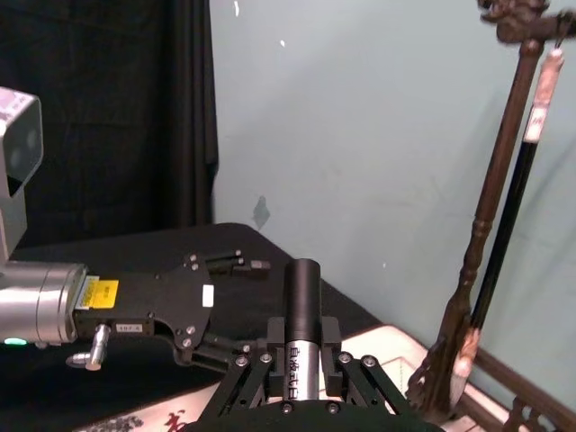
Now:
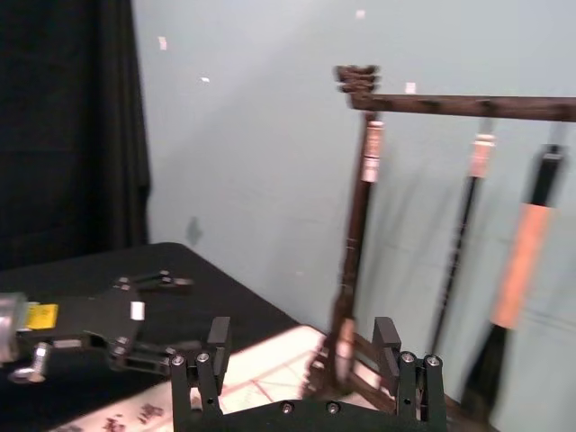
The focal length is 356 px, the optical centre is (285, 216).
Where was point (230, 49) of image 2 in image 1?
[311, 6]
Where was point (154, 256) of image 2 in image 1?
[219, 237]
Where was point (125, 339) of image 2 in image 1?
[192, 329]
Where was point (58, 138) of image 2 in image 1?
[129, 111]
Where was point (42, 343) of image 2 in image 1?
[102, 326]
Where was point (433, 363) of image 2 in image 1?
on the gripper
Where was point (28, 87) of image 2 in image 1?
[102, 58]
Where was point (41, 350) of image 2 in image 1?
[101, 334]
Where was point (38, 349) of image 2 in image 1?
[98, 333]
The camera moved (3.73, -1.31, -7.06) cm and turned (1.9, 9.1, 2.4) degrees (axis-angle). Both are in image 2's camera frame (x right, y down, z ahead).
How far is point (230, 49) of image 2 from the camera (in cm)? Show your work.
In image 1: (311, 6)
Lens distortion: small
With the camera's turn undone = (311, 6) rotated by (-1.9, -9.1, -2.4) degrees = (246, 21)
Shift in y = 21 - 49 = -28 px
Pixels from centre = 21 - 216 = -195 px
Depth = (focal length * move down - pixels from centre * move ahead) / shift = (356 * (-1.31) - (-195) * (-7.06)) / (-28) = (-466.36 - 1376.7) / (-28) = -1843.06 / (-28) = 65.8 cm
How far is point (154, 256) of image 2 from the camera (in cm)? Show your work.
In image 1: (219, 237)
Lens distortion: small
With the camera's turn undone = (219, 237) rotated by (-1.9, -9.1, -2.4) degrees = (159, 254)
Shift in x = 159 - 154 = 5 px, too small to triangulate
Estimated depth: about 73.9 cm
